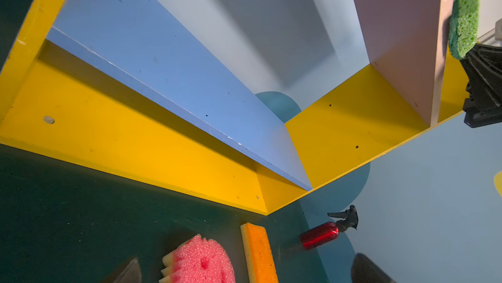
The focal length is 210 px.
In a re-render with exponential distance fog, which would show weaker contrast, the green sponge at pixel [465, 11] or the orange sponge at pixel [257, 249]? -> the orange sponge
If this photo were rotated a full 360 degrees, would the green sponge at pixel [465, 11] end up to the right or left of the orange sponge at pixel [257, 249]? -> right
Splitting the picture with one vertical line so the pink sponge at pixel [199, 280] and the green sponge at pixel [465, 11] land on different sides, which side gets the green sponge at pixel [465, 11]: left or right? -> right
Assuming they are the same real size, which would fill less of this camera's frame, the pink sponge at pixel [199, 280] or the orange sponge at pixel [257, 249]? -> the orange sponge
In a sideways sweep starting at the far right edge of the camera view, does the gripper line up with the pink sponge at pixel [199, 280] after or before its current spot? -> after
